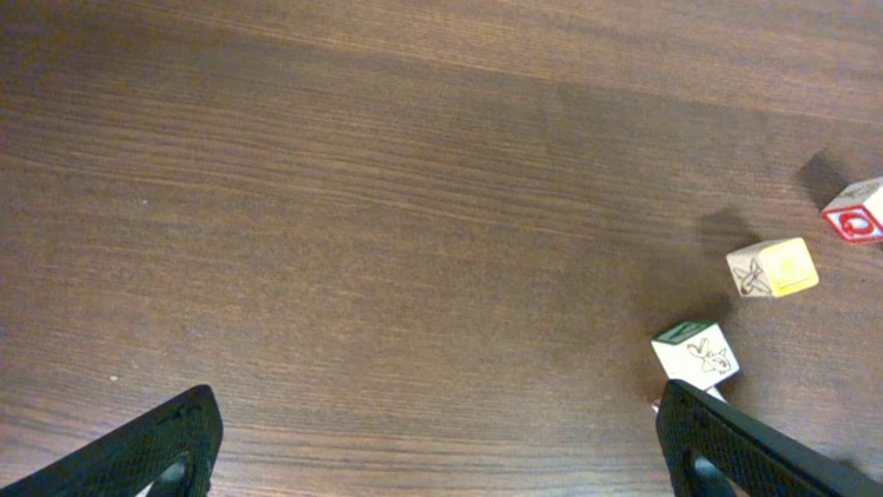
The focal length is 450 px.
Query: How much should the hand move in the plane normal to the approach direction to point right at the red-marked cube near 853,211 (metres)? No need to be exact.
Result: 0.27 to the right and 0.03 down
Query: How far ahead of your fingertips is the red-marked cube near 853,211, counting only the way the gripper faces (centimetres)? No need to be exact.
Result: 20
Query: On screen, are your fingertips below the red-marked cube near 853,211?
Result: yes
